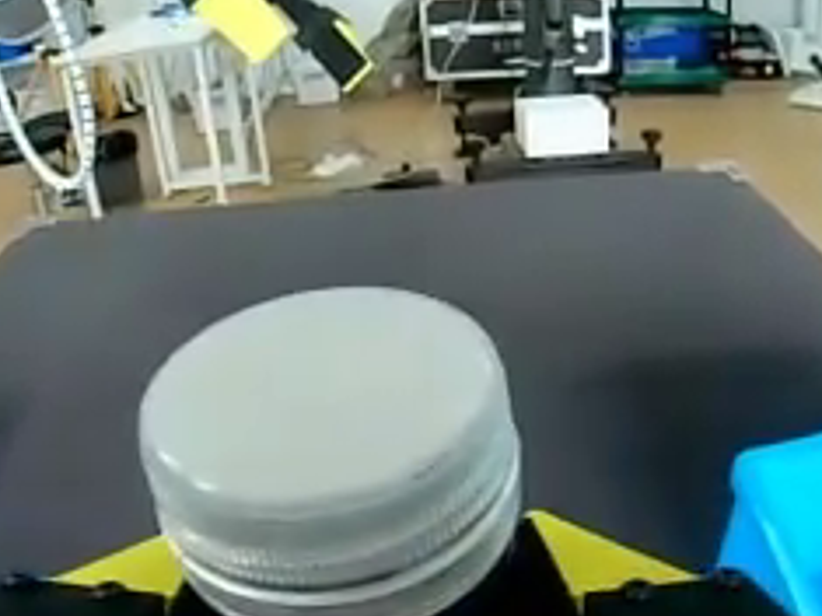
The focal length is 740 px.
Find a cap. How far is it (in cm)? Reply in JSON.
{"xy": [327, 439], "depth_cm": 8.2}
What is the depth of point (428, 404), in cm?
8.6
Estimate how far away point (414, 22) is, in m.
3.995
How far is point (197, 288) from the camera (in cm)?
51.9
